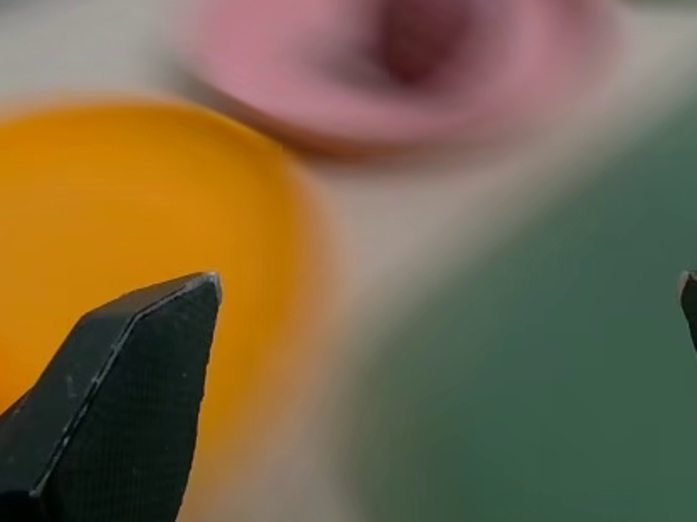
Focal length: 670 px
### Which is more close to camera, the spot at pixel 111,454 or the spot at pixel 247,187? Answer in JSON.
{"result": "spot at pixel 111,454"}

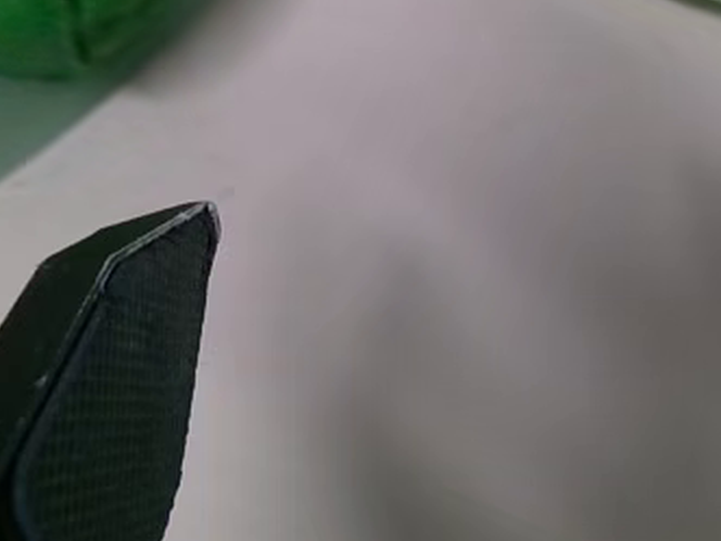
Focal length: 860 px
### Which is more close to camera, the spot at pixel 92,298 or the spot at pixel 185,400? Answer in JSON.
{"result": "spot at pixel 92,298"}

